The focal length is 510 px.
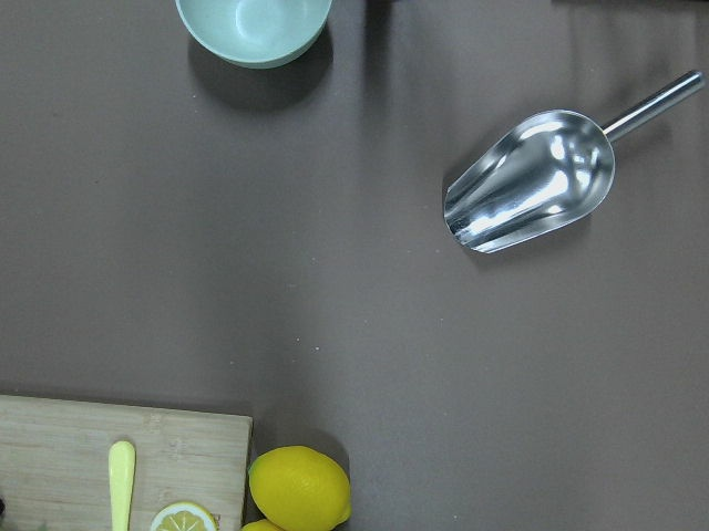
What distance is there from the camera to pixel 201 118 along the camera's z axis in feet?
1.574

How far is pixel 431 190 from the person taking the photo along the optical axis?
47.8 cm

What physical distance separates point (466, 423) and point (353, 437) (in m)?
0.104

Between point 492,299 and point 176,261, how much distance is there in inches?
11.57

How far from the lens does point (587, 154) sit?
444 millimetres

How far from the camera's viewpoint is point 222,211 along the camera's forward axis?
47.6 cm

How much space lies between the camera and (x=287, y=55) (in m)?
0.431

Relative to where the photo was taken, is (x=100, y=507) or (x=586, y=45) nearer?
(x=100, y=507)

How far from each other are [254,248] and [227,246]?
2.5cm

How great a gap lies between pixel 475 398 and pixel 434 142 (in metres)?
0.241

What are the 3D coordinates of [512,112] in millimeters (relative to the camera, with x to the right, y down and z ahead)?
(147, -143, 481)

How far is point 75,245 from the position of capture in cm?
47.5

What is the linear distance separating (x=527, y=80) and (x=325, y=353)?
0.319 m

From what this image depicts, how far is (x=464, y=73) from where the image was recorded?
1.583 feet

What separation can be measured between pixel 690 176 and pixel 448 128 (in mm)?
231

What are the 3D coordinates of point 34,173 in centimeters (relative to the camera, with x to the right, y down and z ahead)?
(-30.0, -8.5, 47.7)

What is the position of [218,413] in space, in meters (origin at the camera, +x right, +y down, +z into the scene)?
(-0.125, 0.137, 0.468)

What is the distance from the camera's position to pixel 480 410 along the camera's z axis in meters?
0.469

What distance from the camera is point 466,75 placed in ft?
1.582
